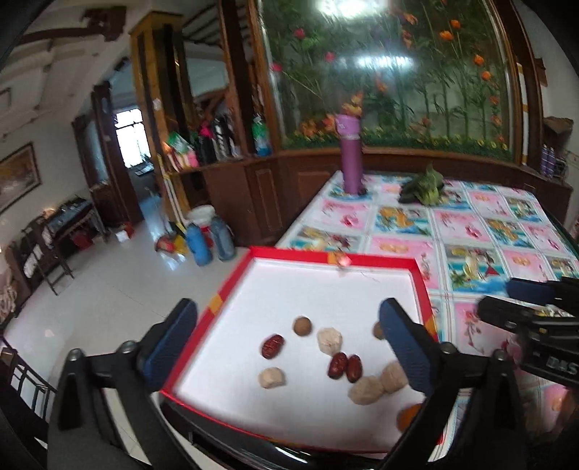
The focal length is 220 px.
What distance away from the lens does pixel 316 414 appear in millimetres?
154

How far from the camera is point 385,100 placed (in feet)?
3.60

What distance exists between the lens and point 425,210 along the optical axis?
46.5 cm

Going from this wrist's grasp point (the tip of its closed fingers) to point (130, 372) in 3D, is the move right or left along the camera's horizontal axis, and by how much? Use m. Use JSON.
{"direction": "left", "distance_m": 0.051}

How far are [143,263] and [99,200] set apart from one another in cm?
239.3

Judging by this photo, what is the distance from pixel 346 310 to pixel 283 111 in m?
1.50

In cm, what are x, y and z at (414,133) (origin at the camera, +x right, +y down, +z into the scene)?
(81.4, -67.1, 113.4)

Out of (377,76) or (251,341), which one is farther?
(377,76)

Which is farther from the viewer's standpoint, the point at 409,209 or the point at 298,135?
the point at 298,135

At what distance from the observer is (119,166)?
2557 mm

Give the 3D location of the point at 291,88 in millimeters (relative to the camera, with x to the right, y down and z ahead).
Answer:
(27, -1023, 1274)

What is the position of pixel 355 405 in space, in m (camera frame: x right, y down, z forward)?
(0.063, 0.154, 0.155)

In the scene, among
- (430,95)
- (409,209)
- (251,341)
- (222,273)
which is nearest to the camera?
(251,341)

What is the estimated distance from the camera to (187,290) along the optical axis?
148.8cm

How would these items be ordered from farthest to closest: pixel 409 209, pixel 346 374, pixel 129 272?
pixel 129 272, pixel 409 209, pixel 346 374

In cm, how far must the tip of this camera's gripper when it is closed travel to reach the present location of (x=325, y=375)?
12.4

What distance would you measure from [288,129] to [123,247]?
2483 mm

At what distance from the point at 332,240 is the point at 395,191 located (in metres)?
0.31

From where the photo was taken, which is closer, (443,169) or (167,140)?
(443,169)

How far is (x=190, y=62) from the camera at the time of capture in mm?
3039

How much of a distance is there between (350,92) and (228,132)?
102.9cm

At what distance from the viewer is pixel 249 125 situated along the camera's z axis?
1493 mm

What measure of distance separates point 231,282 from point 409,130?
55.84 inches

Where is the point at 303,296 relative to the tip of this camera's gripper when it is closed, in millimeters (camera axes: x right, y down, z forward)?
(22, 44, 162)

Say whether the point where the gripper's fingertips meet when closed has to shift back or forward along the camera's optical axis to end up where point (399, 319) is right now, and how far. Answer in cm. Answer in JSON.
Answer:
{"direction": "back", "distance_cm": 4.5}

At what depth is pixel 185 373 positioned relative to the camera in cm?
19.4

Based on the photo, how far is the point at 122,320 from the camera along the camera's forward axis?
4.058 feet
